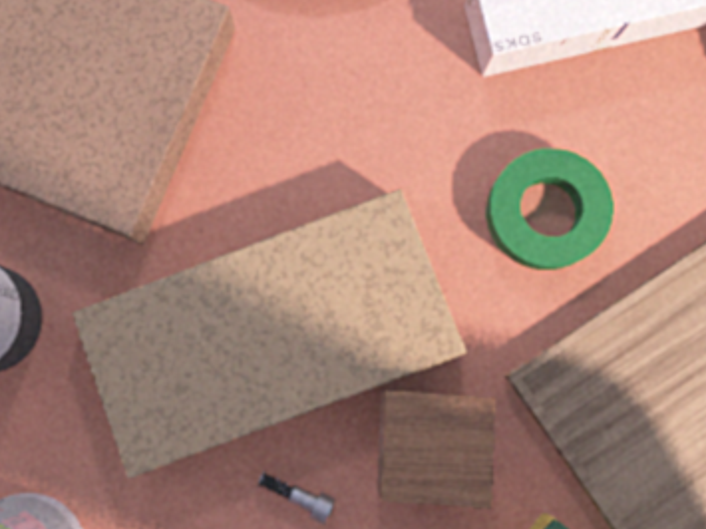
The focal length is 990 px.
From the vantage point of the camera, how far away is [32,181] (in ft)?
1.676

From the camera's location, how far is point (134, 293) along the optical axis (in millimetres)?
510

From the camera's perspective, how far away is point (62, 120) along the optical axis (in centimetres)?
51.5

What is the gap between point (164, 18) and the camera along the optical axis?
52.3 cm

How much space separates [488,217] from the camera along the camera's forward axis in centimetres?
54.2

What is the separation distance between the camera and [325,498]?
517mm

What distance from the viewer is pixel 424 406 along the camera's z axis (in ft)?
1.591

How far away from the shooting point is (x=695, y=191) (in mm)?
553
